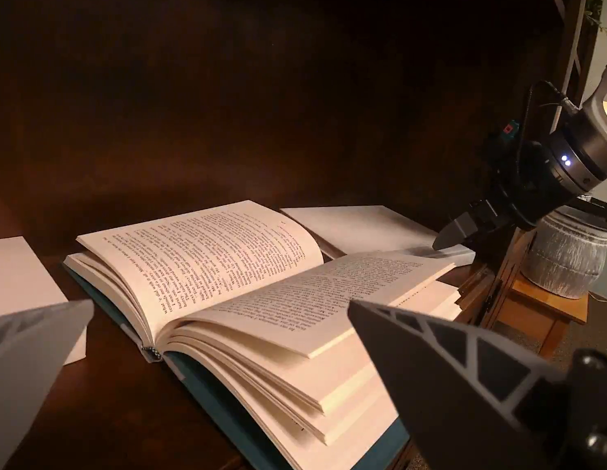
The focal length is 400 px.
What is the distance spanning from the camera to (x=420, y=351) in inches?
3.44

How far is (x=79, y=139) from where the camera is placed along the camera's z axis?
348mm

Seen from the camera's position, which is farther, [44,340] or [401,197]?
[401,197]

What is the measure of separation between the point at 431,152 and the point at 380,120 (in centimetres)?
11.1

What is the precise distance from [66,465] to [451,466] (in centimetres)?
21.5

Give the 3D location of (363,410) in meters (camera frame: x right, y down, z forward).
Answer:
(0.041, 0.117, 0.275)

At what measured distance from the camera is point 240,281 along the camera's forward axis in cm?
36.9

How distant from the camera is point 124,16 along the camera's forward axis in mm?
331

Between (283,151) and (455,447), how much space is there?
0.554 meters

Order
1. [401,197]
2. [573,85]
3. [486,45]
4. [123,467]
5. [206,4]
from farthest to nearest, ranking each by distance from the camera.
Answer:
[573,85]
[401,197]
[486,45]
[206,4]
[123,467]

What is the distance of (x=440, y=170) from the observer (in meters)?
0.717

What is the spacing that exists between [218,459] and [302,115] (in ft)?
1.602

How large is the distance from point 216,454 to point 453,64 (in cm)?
67.0

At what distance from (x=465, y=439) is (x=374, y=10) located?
68.6 centimetres

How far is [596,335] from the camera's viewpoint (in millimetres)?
2349

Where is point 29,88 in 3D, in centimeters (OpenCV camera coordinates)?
(-23.6, -12.7, 29.0)

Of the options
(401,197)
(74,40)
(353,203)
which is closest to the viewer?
(74,40)

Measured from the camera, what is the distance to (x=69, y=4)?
0.287 metres

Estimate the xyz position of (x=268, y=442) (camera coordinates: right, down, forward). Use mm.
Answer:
(-20, 132, 252)

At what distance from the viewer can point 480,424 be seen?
72mm

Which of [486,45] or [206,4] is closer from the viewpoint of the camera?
[206,4]

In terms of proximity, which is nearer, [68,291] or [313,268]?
[68,291]

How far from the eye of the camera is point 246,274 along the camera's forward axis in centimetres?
37.9
